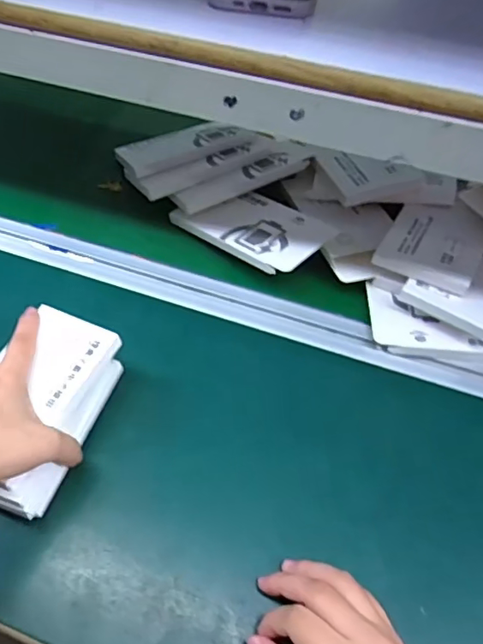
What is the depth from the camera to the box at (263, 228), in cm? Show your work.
Edges: (169, 214), (337, 234)
True span across the line of sight ≈ 17.0 cm
Span in the image = √((337 − 169)² + (234 − 214)²) = 169 px
Focal length ≈ 530 px
Distance = focal length × true span ÷ span in the image = 530 × 17.0 ÷ 169 = 53.3 cm
